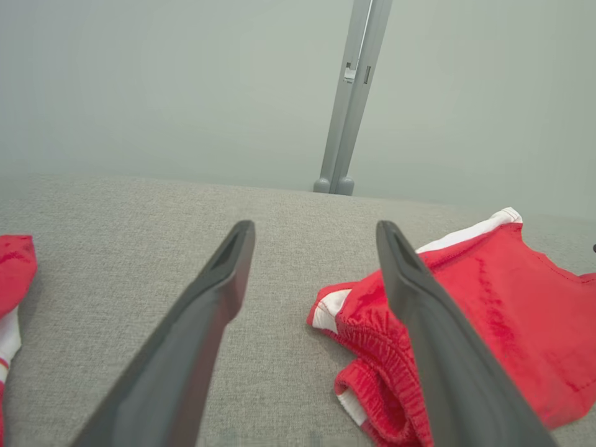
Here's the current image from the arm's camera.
camera distance the spot at (46, 136) minus the shorts near (529, 323) (cm) = 39
3D dist the grey metal post near (344, 92) to the shorts near (529, 323) (cm) = 54
foreground pick, the spot at (1, 316) vs the grey metal post near (344, 92) = spot at (1, 316)
the spot at (414, 122) z-depth (cm) = 68
depth order the spot at (220, 204) vs the spot at (1, 171) - farther = spot at (1, 171)
the spot at (421, 54) distance to camera (cm) = 60
the spot at (493, 185) depth estimate (cm) = 80
